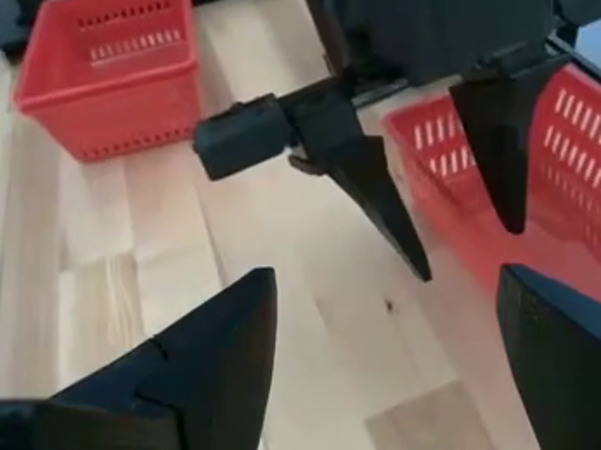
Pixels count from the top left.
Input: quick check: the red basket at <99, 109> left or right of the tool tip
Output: left
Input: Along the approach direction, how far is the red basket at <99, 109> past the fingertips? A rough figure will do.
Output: 10 inches
